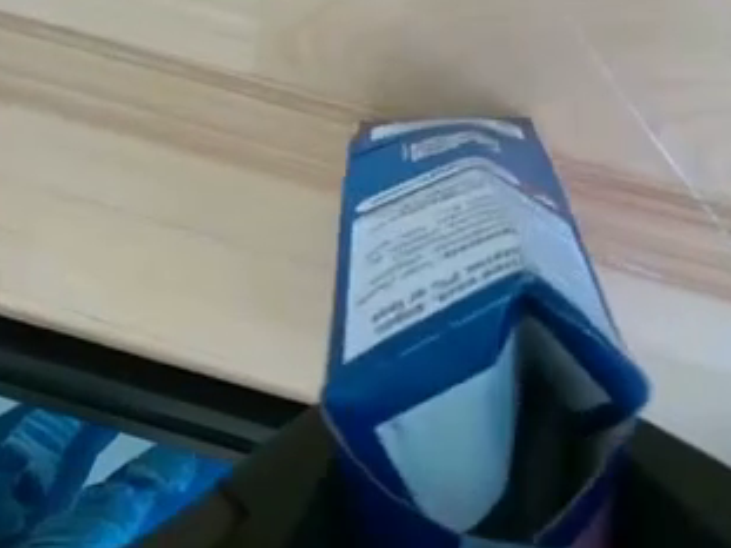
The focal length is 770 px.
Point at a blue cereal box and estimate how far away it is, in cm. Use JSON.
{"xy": [487, 384], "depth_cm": 8.4}
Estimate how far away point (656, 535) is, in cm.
7.8
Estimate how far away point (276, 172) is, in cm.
20.1
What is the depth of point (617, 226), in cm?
19.1
